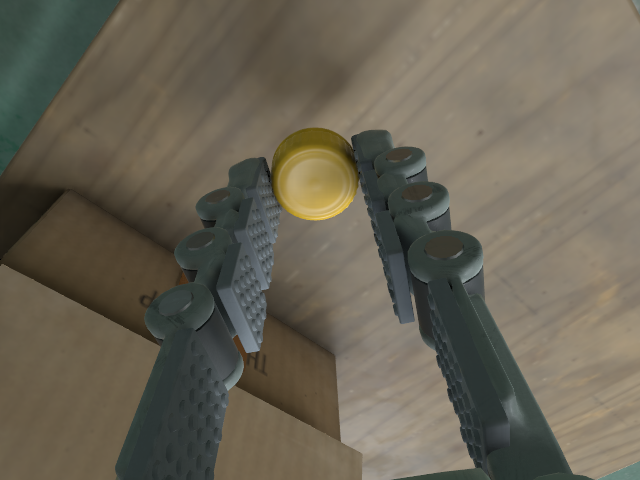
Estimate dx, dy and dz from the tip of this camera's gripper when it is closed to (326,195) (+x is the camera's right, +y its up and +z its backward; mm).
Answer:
(4, 2, -11)

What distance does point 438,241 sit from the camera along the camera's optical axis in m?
0.094

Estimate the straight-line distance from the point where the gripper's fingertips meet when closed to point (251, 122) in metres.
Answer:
0.088

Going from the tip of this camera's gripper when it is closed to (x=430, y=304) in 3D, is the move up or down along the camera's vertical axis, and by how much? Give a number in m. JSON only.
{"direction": "down", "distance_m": 0.025}

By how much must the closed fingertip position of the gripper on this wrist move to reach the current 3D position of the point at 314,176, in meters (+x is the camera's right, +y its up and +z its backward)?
(0.000, 0.008, -0.007)

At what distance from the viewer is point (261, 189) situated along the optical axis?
0.475 feet

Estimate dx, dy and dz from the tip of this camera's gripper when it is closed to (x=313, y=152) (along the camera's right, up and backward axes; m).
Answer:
(-0.001, 0.016, -0.002)

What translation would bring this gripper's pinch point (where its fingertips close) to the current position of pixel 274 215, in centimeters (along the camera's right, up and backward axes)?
(-1.4, -0.5, -1.0)

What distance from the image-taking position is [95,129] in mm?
219

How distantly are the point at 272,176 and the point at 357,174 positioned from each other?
0.096 ft

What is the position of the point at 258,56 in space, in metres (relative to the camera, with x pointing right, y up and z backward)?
(-0.027, 0.081, -0.202)

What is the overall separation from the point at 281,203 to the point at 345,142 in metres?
0.031

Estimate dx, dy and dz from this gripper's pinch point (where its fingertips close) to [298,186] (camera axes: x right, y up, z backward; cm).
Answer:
(-0.6, 0.5, -0.9)

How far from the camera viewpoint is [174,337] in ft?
0.300

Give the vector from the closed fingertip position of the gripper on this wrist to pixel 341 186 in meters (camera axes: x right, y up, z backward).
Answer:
(0.009, 0.005, -0.009)

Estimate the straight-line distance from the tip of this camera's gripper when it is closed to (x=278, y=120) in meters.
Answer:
0.084

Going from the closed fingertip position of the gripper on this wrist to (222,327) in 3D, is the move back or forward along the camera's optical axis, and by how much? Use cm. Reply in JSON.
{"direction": "back", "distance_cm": 4.6}

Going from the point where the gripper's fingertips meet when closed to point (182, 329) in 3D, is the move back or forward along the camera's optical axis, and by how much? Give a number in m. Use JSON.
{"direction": "back", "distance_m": 0.056}

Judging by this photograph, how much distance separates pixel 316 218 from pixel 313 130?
3.1 cm

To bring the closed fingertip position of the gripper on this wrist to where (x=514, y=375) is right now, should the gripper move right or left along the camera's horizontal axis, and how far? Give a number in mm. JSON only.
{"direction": "right", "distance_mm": 32}
